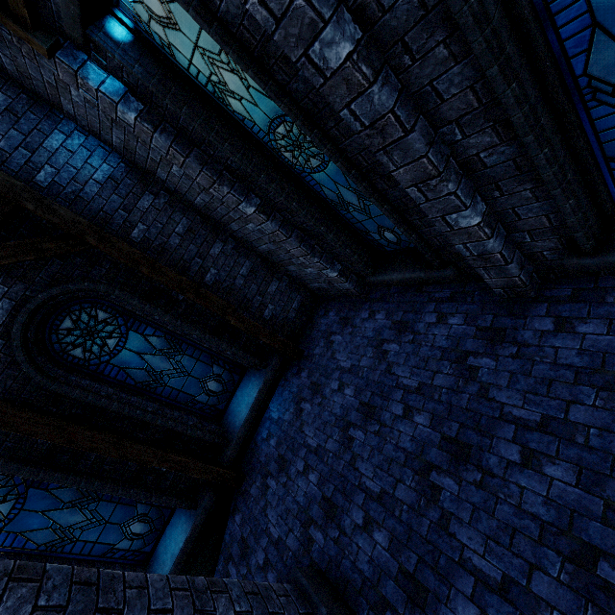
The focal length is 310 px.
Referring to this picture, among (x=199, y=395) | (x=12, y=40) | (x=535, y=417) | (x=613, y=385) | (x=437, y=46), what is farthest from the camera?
(x=199, y=395)

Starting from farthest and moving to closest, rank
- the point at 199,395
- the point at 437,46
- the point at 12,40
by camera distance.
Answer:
the point at 199,395
the point at 12,40
the point at 437,46

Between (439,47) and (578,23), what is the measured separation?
80 centimetres

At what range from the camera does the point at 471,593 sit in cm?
288

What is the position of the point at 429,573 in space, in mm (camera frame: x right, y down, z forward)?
(1266, 2768, 3203)

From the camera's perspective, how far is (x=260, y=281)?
692cm

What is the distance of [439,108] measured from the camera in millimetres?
2510

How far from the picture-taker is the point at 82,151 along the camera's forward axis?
16.9 ft

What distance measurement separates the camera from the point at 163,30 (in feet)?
10.7

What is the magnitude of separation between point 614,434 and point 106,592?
14.6 ft

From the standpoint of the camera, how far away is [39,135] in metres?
4.87

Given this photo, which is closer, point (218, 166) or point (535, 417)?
point (535, 417)

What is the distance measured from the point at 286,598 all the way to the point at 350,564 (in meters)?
0.90

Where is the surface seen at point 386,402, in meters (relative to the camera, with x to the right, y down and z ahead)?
(1.21, 1.44, 4.68)

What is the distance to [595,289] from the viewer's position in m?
3.36

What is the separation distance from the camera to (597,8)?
1829 mm

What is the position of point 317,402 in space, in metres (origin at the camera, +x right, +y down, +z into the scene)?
(0.19, 1.81, 5.87)

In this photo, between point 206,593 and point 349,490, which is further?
point 349,490

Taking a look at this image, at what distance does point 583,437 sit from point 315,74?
12.9 feet

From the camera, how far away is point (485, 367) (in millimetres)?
3822

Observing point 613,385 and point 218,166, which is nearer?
point 613,385

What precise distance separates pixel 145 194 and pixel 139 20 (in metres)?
2.84

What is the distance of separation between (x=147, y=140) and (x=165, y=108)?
25.3 inches
